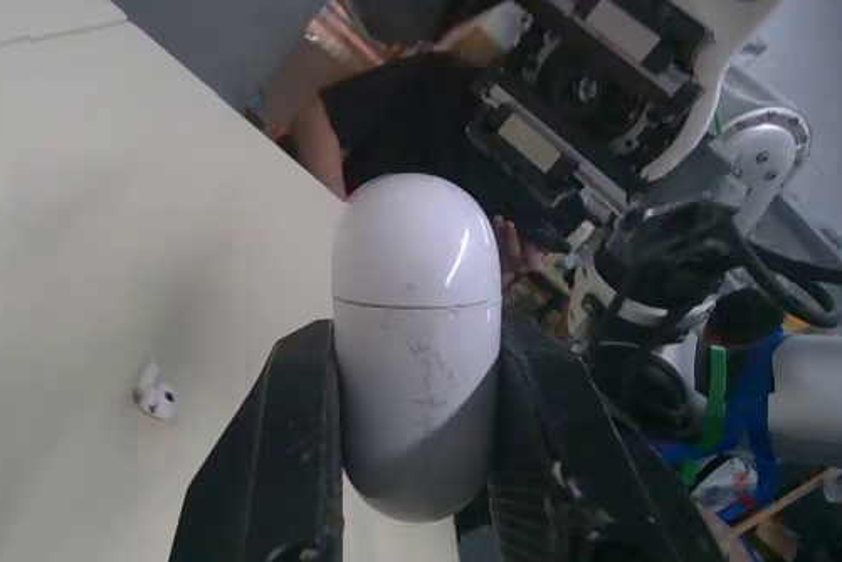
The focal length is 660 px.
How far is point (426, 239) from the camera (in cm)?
7.8
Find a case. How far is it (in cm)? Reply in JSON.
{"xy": [415, 335], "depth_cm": 7.6}
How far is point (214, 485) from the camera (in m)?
0.06
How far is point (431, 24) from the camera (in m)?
0.16
